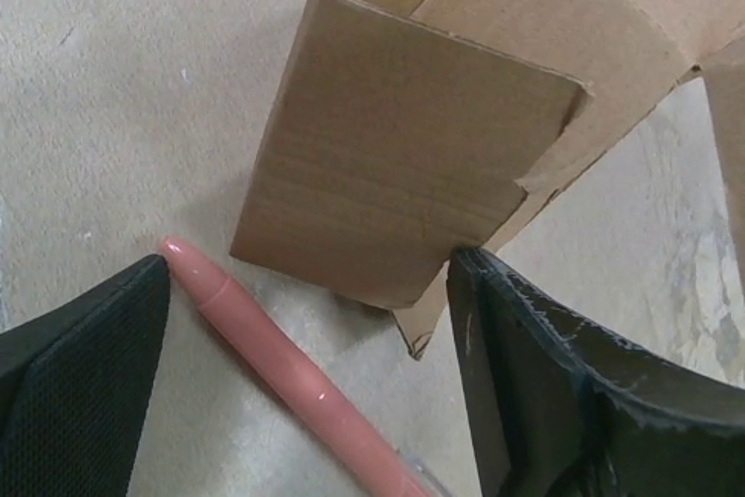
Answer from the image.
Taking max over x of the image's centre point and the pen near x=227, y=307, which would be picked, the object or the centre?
The centre.
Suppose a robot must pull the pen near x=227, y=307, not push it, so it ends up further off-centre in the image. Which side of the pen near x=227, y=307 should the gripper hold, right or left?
Left.
